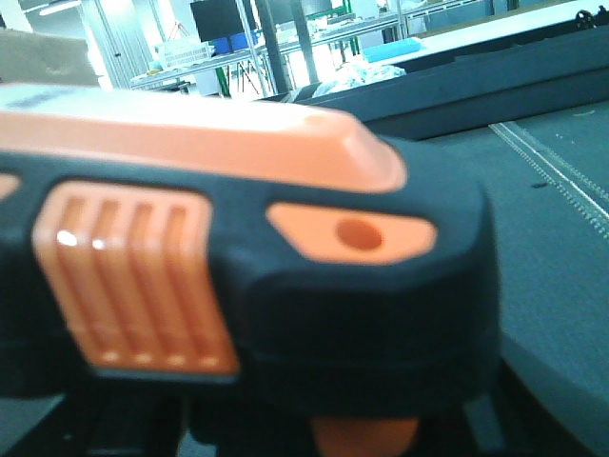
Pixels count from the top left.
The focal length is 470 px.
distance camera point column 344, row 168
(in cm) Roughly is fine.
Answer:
7 cm
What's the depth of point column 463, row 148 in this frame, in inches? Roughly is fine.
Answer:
22 in
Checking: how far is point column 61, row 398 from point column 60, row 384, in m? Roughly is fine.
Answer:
0.01 m
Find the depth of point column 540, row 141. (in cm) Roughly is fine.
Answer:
52 cm
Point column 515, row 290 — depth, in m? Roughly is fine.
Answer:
0.30 m
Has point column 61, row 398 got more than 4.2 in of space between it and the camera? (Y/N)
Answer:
N
